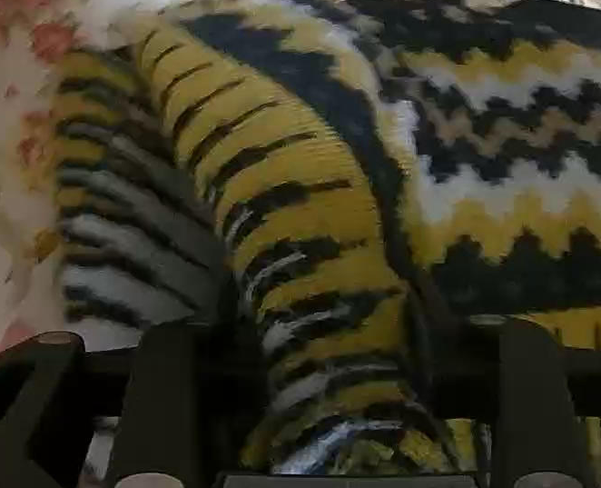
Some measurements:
Of point x=512, y=474 and point x=556, y=230, the camera is farther from point x=556, y=230.
Measured from the camera, point x=573, y=95 is 7.7in away.
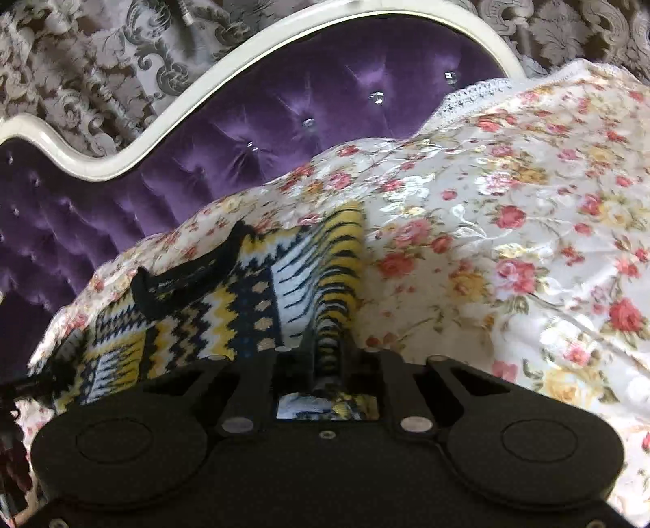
Of point x=114, y=206 and point x=423, y=60, the camera is farther from point x=114, y=206.
Measured from the camera, point x=235, y=46 is 12.5in away.
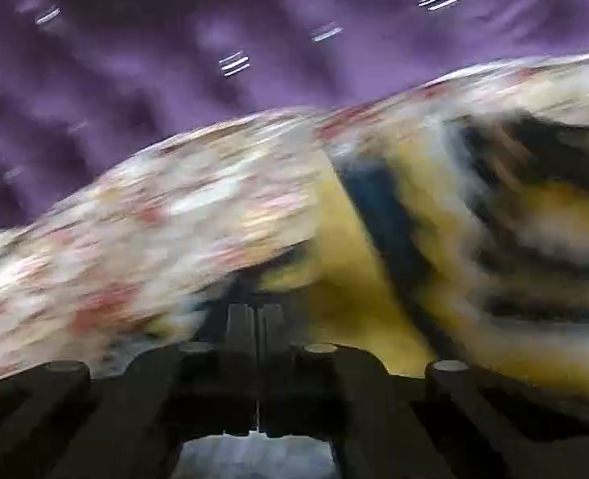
Of point x=191, y=47 and point x=319, y=171, the camera is farther from point x=191, y=47.
Measured from the camera, point x=159, y=76 is 20.2in away.
